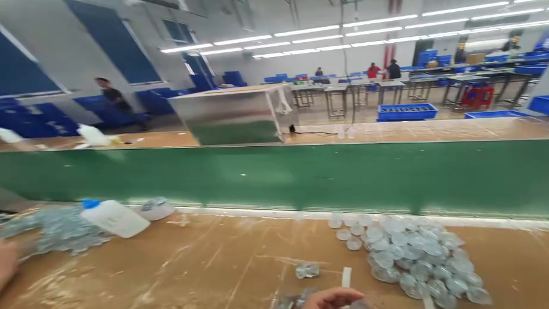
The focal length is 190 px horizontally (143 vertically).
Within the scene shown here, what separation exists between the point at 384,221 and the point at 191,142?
1.602 m

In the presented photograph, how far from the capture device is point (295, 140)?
1.201 m

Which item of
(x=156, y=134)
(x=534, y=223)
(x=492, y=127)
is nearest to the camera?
(x=534, y=223)

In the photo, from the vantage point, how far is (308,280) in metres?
0.376

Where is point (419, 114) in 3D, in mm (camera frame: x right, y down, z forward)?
(1620, -606, 1779)

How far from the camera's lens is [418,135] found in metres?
0.903

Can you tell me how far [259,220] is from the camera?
1.933 feet

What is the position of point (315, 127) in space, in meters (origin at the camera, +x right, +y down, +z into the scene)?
(0.288, -0.246, 1.269)

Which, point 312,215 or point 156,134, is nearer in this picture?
point 312,215

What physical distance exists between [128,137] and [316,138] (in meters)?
1.698

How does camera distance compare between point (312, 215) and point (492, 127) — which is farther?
point (492, 127)

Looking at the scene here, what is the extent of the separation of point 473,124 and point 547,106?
51.2 centimetres

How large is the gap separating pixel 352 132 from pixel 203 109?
34.92 inches

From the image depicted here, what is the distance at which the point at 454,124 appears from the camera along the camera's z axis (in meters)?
0.922

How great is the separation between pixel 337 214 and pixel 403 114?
6.465 feet

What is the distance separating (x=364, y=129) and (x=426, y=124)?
426 millimetres

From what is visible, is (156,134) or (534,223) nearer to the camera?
(534,223)

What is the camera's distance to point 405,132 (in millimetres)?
957

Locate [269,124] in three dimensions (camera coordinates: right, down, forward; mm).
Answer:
(-14, -231, 1141)

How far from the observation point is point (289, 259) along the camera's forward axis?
436 millimetres

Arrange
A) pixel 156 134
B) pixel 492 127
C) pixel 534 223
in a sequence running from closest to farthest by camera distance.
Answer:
1. pixel 534 223
2. pixel 492 127
3. pixel 156 134

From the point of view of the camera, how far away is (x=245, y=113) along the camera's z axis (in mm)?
1162

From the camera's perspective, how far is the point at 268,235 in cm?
52.5
